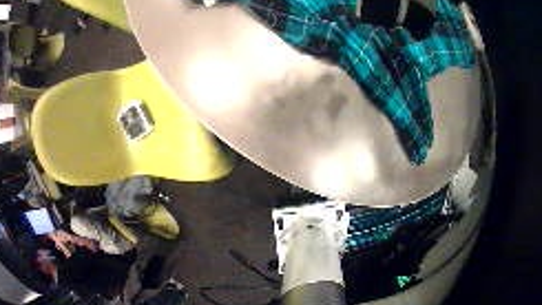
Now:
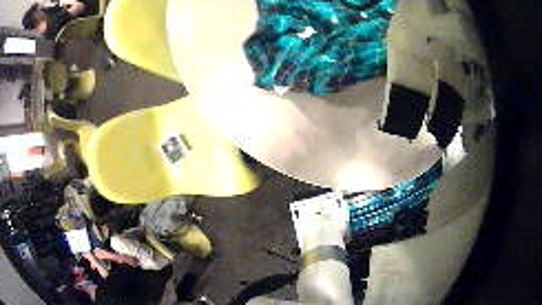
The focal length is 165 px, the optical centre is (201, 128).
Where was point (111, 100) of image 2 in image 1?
[78, 66]
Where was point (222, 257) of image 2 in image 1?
[190, 240]
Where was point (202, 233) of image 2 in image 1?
[169, 213]
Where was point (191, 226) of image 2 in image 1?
[158, 206]
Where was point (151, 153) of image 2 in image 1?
[108, 126]
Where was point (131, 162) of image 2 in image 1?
[83, 136]
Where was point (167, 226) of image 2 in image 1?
[131, 206]
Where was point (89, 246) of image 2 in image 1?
[51, 227]
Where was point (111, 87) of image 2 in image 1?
[80, 52]
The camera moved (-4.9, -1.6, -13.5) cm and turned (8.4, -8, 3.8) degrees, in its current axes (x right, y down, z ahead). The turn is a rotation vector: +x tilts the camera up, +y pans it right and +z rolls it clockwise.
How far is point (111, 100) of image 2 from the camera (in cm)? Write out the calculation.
In image 1: (78, 66)
Lens distortion: too large to triangulate
Depth by eye ~ 198.8 cm
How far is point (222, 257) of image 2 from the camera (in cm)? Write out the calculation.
In image 1: (190, 240)
Lens distortion: too large to triangulate
Depth by eye ~ 130.1 cm
